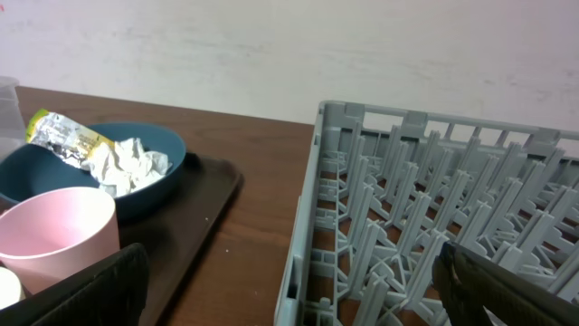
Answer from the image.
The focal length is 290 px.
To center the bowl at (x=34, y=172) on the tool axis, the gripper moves 311 mm left and 89 mm down.
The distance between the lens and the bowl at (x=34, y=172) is 357 mm.
